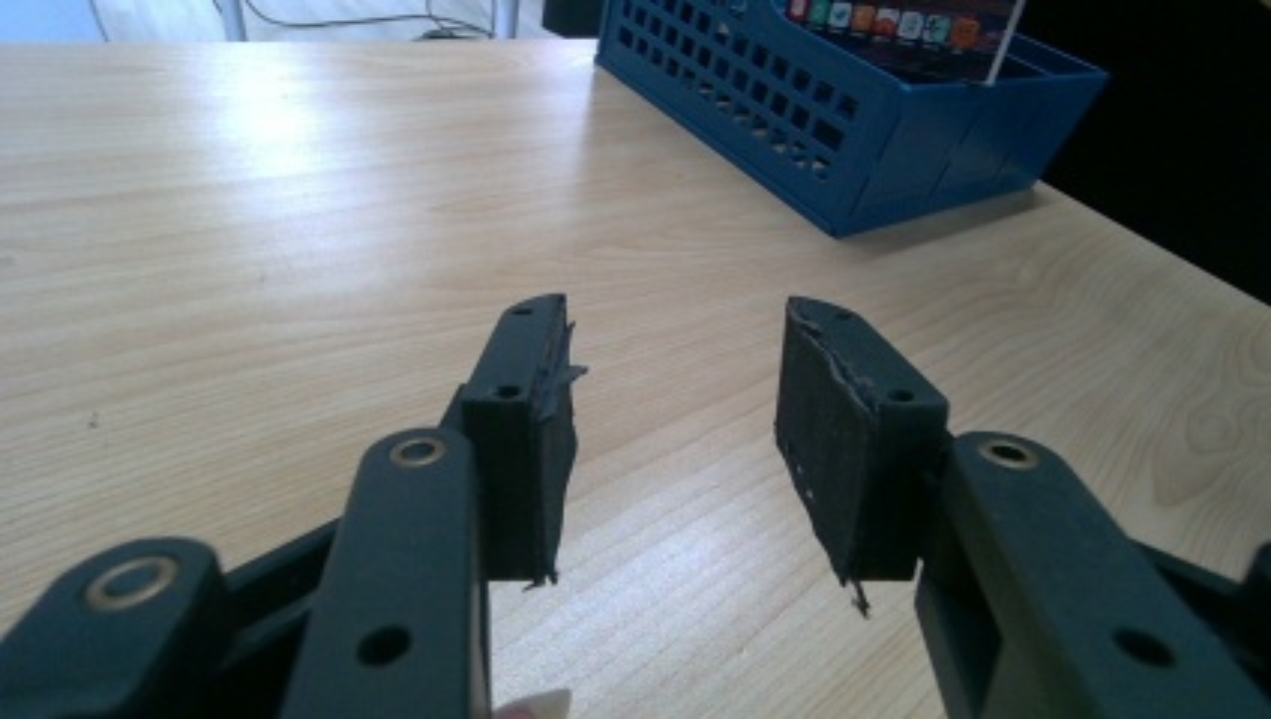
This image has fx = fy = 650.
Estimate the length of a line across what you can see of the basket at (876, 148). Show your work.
True size ≈ 30.2 cm
Opposite edges: (646, 96), (1052, 153)
Size in pixels = √((1052 - 646)² + (153 - 96)²) = 410 px
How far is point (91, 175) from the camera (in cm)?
27.5
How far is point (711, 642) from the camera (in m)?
0.183
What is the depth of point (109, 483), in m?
0.180
